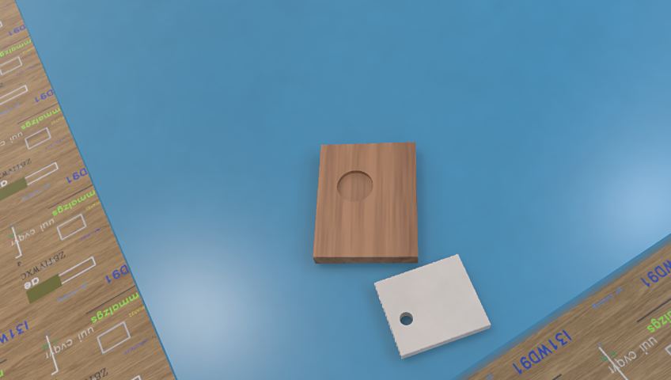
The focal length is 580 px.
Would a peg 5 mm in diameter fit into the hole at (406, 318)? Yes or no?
Yes.
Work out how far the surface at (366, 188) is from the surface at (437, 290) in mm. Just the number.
104
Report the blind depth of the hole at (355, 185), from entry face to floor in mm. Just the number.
4
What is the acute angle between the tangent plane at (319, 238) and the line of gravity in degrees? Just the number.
90
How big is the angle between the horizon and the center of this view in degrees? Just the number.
59
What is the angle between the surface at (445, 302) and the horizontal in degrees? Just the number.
0
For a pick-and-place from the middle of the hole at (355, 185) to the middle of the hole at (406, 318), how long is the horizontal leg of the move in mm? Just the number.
118
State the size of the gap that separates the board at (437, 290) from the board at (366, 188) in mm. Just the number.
7
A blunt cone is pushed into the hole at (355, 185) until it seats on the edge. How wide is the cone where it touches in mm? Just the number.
30
